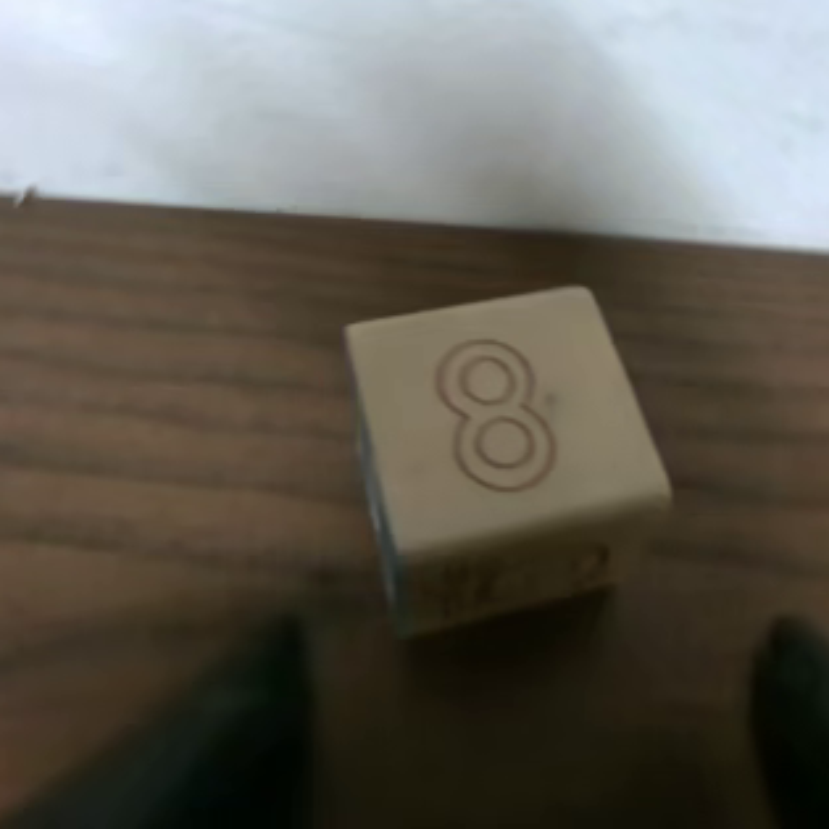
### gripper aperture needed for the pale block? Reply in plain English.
Measured across, the pale block comes to 3.1 cm.

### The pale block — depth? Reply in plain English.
The camera is separated from the pale block by 9.2 cm.

